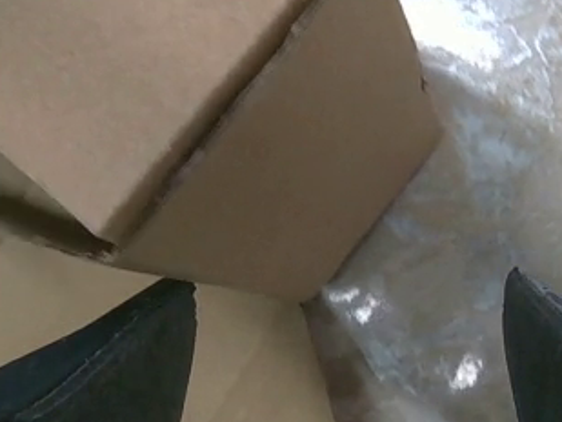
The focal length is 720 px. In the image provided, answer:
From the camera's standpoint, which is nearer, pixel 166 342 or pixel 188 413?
pixel 166 342

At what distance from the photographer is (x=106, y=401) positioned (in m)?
0.10

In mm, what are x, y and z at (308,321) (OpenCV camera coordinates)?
(8, 32, 212)

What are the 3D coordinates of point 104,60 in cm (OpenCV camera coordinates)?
(-2.5, -2.2, 10.7)

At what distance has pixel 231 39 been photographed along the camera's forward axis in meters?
0.10

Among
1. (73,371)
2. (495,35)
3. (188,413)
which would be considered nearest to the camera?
(73,371)

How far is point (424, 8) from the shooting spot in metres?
0.20

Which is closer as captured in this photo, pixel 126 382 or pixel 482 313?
pixel 126 382

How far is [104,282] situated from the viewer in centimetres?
24.3

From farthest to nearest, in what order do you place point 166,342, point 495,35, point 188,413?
point 188,413 > point 495,35 > point 166,342

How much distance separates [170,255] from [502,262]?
104 millimetres

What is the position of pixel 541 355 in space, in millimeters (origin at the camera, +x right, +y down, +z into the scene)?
(43, 24, 114)

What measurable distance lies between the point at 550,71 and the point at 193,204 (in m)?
0.12

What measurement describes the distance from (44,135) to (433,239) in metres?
0.12

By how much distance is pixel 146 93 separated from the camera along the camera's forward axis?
0.338 feet

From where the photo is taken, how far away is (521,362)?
0.13 meters

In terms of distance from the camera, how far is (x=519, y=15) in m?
0.18

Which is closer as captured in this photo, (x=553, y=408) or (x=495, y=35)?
(x=553, y=408)

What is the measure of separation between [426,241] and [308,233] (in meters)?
0.05

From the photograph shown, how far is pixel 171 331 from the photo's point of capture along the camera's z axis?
133 mm

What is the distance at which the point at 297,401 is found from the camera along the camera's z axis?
0.696 feet

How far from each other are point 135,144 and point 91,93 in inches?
0.45

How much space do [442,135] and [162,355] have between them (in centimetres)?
10.4
